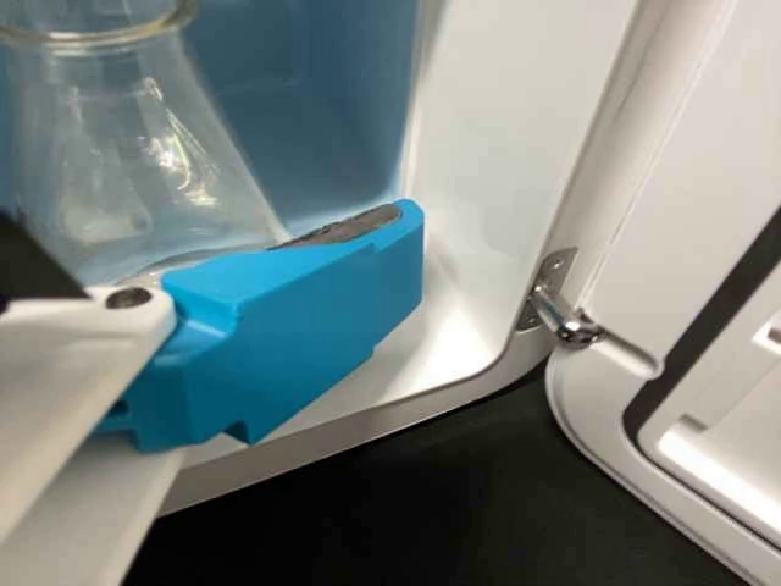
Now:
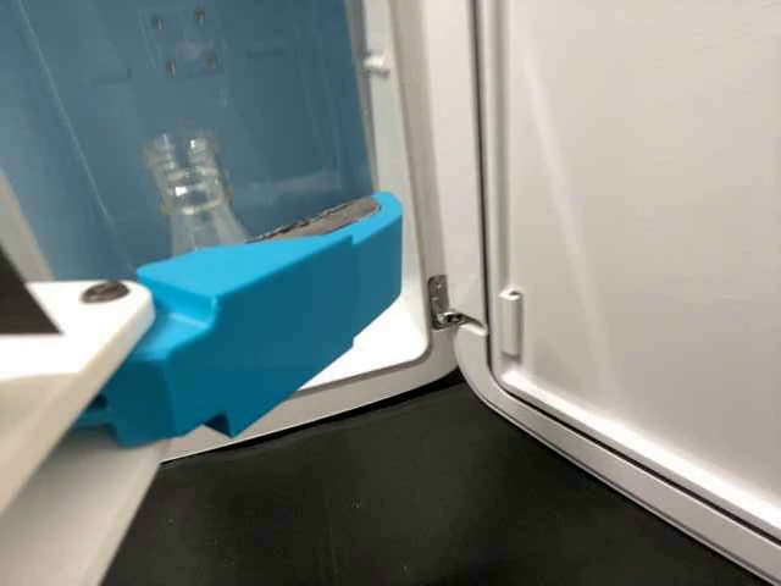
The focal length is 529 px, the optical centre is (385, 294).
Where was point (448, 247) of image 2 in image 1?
[637, 211]
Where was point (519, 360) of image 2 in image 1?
[704, 428]
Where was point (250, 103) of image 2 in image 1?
out of view
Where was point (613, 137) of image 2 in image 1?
out of view
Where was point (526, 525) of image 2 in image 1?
out of view
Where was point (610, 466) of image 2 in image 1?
out of view
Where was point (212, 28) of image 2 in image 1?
out of view
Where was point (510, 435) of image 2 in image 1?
[616, 502]
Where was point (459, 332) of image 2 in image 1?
[582, 354]
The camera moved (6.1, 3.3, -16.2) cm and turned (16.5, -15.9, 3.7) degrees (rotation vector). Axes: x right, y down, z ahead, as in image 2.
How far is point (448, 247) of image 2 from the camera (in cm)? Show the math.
Same point in image 1: (637, 211)
Lens distortion: small
With the camera's turn undone = (637, 211) rotated by (-16.5, 15.9, -3.7) degrees = (845, 340)
Parallax in x = 845 - 448 = 397 px
Pixels from centre = 845 - 385 = 460 px
Depth = (focal length * move right - pixels from centre * move ahead) / parallax = (529 * 6.1 - 460 * (-16.2)) / 397 = (3226.9 - (-7452)) / 397 = 10678.9 / 397 = 26.9 cm
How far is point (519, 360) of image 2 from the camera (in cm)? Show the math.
Same point in image 1: (704, 428)
Lens distortion: small
With the camera's turn undone = (704, 428) rotated by (-16.5, 15.9, -3.7) degrees = (1047, 640)
Parallax in x = 1047 - 519 = 528 px
Pixels from centre = 1047 - 385 = 662 px
Depth = (focal length * move right - pixels from centre * move ahead) / parallax = (529 * 6.1 - 662 * (-16.2)) / 528 = (3226.9 - (-10724.4)) / 528 = 13951.3 / 528 = 26.4 cm
